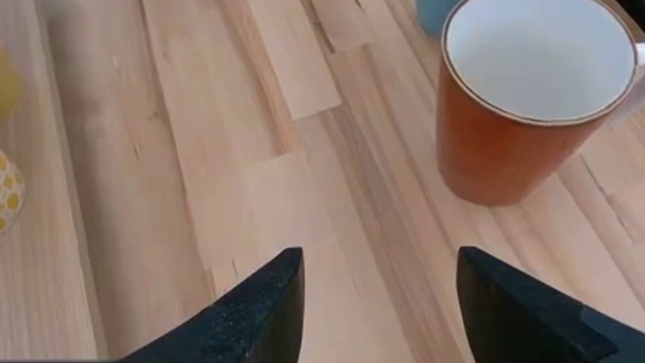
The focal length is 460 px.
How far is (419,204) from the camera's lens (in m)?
0.323

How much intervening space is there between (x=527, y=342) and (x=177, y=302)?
0.913 ft

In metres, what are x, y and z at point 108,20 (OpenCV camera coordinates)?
(-0.198, -0.150, 0.440)

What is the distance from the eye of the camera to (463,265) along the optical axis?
0.102 m

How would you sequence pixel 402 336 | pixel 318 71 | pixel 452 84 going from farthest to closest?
pixel 318 71 → pixel 402 336 → pixel 452 84

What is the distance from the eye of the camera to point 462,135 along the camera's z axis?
0.253m

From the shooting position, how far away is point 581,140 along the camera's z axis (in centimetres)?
23.1

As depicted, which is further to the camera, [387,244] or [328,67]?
[328,67]

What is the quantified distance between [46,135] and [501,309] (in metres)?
0.343

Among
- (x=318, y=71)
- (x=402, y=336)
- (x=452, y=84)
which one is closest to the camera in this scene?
(x=452, y=84)

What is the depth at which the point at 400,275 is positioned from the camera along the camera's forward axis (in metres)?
0.303

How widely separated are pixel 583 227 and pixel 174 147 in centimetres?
30.4

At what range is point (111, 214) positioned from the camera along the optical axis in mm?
348

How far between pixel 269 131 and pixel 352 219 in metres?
0.099

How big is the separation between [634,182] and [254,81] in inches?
11.70

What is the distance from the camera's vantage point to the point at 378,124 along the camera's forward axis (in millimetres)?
356

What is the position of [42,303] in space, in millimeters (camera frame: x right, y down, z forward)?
(-164, 72, 277)

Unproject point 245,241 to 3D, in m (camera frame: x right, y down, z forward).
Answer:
(-0.053, 0.042, 0.326)

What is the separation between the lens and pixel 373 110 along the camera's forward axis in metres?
0.361

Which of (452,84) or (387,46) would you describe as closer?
(452,84)

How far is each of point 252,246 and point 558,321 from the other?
0.887 ft

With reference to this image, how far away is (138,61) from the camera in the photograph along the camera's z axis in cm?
41.2

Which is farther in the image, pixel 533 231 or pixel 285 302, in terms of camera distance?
pixel 533 231
